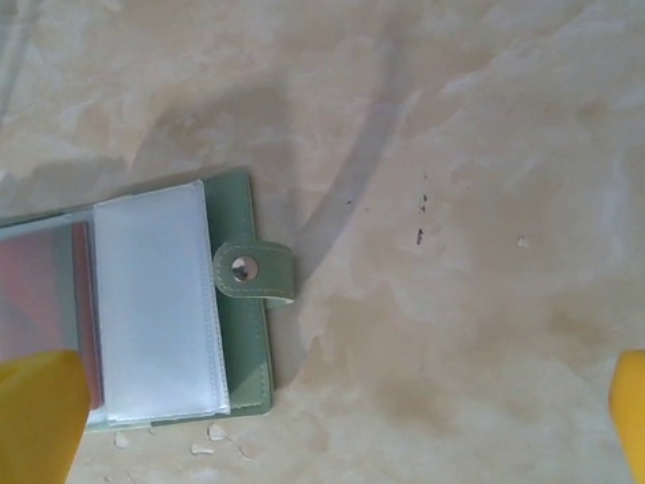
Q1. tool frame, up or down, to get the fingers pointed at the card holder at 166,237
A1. It's down in the gripper's frame.

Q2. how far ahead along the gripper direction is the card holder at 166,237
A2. Close to 0.132m.

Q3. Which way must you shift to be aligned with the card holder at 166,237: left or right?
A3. Left, no doubt.

